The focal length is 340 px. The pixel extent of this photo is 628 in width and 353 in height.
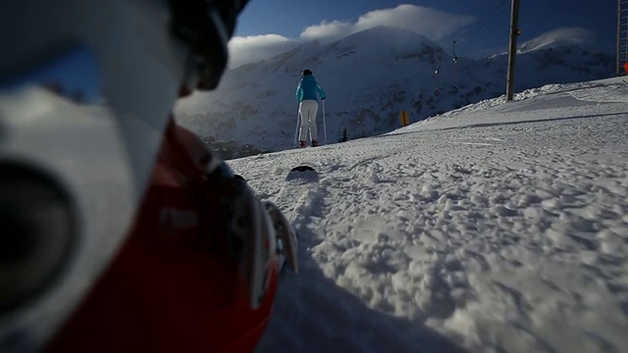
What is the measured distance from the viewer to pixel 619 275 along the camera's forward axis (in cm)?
72

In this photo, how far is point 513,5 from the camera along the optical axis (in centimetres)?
848

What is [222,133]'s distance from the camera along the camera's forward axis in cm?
6056

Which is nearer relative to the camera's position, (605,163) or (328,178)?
(605,163)

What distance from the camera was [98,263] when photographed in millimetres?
330

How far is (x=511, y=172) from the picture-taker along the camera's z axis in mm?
1534

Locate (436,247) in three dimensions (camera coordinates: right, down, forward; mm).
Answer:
(336, 196, 942)

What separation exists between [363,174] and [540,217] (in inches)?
40.0

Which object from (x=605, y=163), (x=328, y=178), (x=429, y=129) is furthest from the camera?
(x=429, y=129)

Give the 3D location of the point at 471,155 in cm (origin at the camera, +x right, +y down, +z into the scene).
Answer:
(99, -13, 215)

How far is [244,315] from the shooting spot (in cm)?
51

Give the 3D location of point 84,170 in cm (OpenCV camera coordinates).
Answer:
(-20, -1, 30)

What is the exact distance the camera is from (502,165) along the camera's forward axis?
170 cm

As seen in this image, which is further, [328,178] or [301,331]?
[328,178]

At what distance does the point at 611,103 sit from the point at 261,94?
70.0 metres

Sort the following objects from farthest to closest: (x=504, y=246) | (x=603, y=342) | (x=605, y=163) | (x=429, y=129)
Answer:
(x=429, y=129) > (x=605, y=163) > (x=504, y=246) > (x=603, y=342)

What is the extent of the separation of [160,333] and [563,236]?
0.97 metres

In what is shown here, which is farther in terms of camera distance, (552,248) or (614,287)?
(552,248)

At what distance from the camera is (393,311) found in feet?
2.45

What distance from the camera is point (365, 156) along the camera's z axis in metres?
2.66

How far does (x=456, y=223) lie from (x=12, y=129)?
1082mm

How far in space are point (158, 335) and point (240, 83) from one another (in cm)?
8246

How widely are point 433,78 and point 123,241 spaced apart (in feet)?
241
